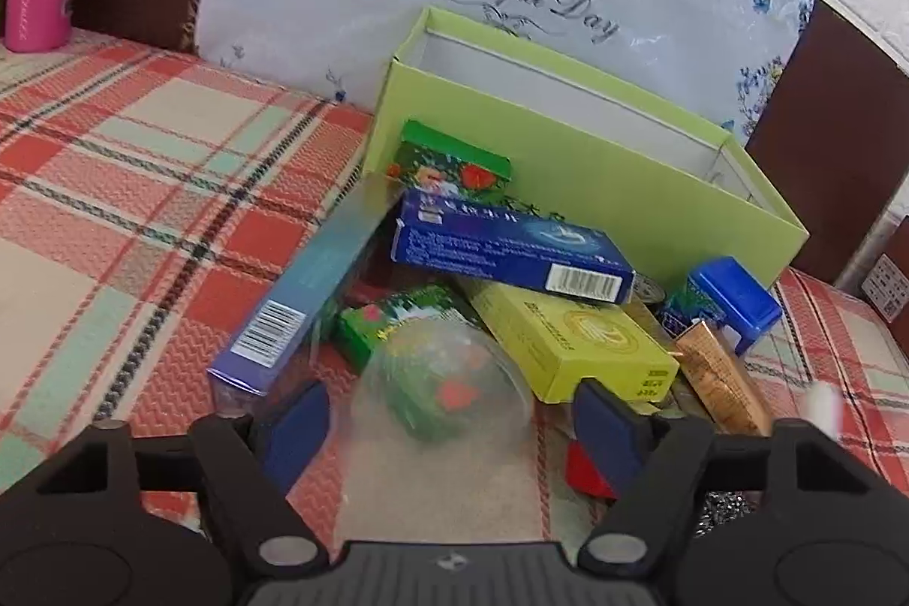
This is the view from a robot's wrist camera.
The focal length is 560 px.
> Which is the more faraway one, the green box located at <673, 189> or the yellow box located at <561, 342>?
The green box is further.
> Estimate the actual length of the blue medicine box located at <440, 233>.
Roughly 110 mm at its longest.
